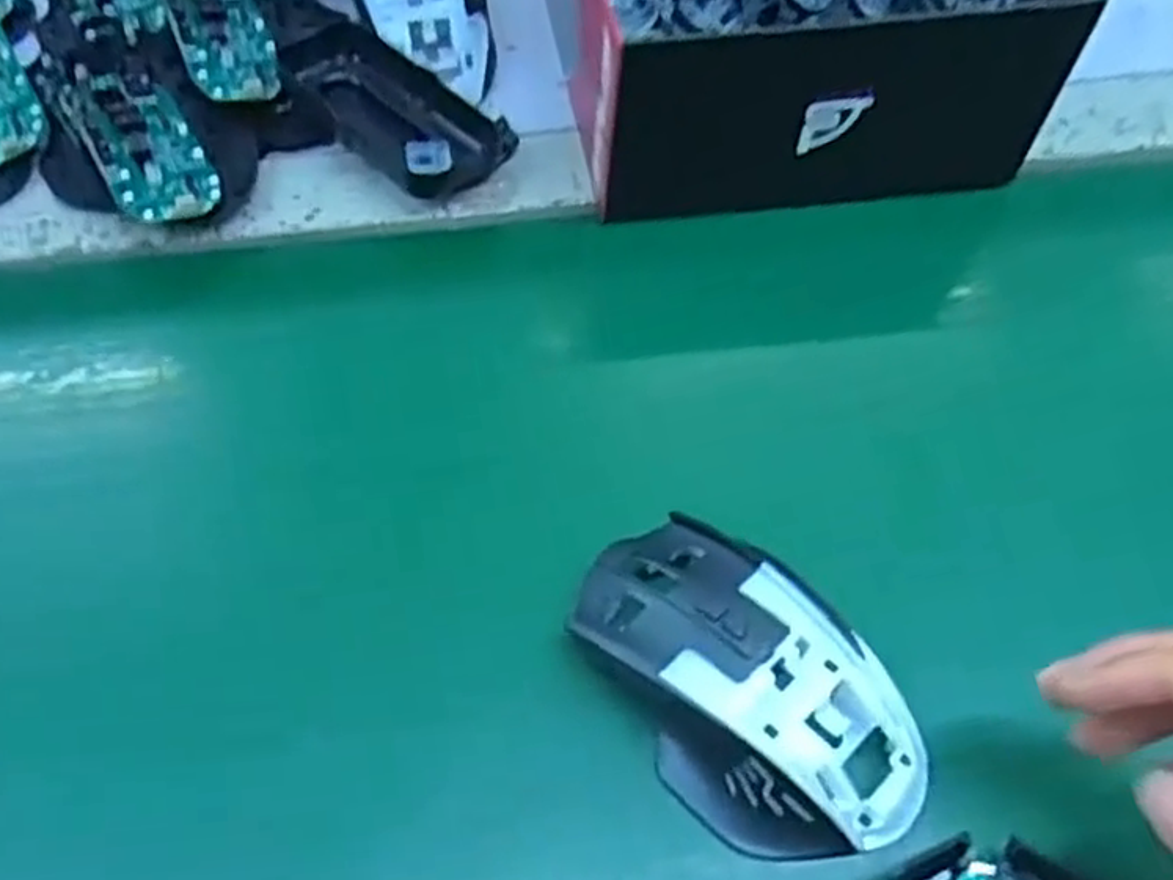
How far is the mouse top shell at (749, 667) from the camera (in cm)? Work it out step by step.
Opposite edges: (670, 514), (875, 849)
Actual span: about 12.0 cm
Span in pixels = sqrt((875 - 670)^2 + (849 - 514)^2) = 393 px
Focal length: about 1020 px
Distance = focal length * actual span / span in pixels = 1020 * 12.0 / 393 = 31.1 cm
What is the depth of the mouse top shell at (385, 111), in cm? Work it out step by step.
Opposite edges: (288, 45), (489, 178)
Actual span: about 11.2 cm
Span in pixels = sqrt((489 - 288)^2 + (178 - 45)^2) = 241 px
Distance = focal length * actual span / span in pixels = 1020 * 11.2 / 241 = 47.4 cm
